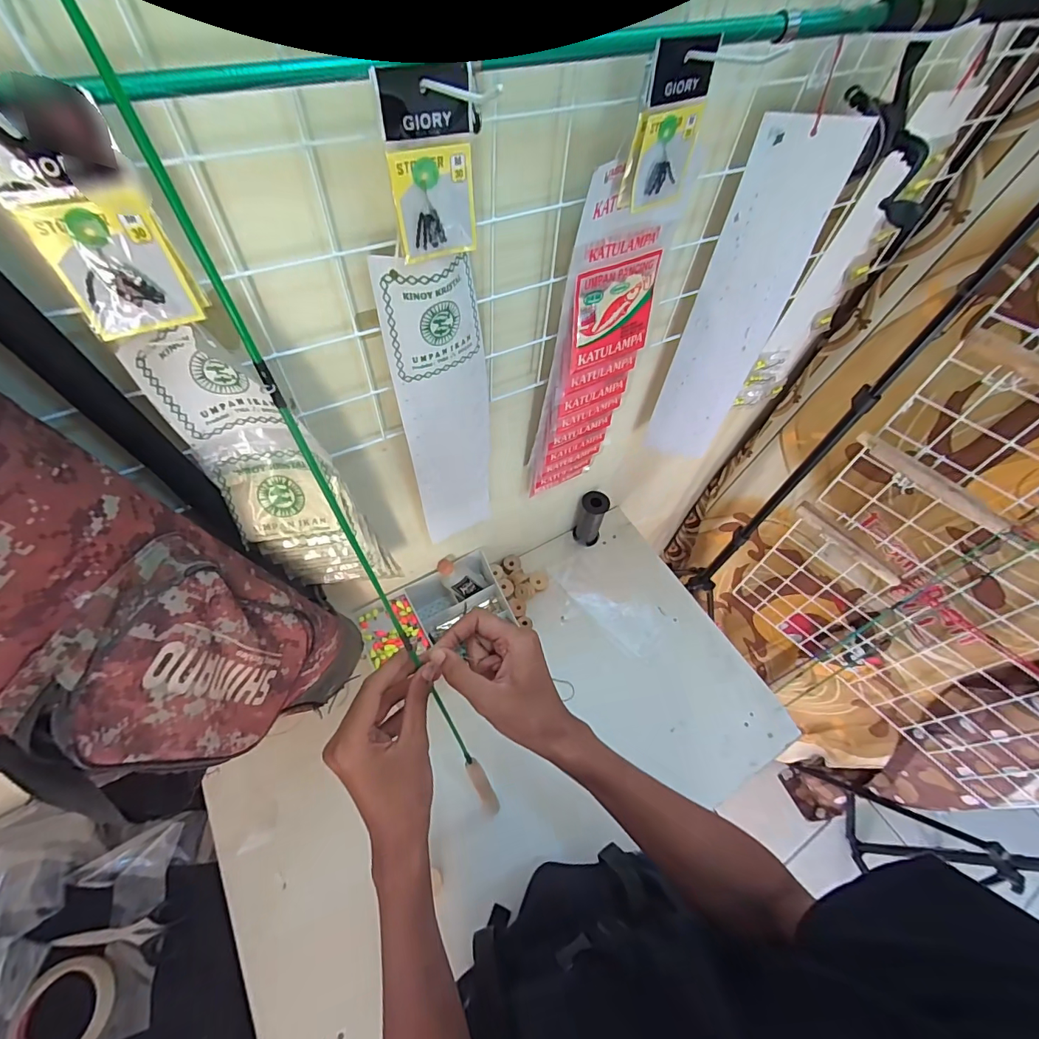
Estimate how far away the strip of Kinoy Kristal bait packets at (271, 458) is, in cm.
41.1
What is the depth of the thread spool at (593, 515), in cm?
86.4
